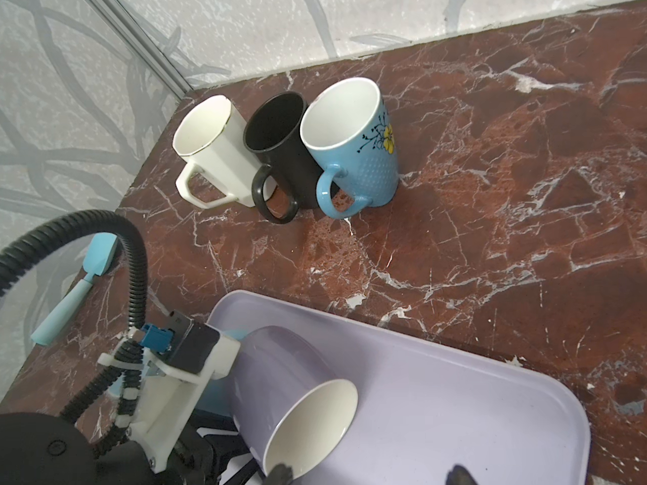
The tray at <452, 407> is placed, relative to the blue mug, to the right in this shot.
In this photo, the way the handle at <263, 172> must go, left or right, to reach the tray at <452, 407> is right.
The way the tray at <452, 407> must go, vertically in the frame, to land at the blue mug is up.
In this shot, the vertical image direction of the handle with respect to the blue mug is down.
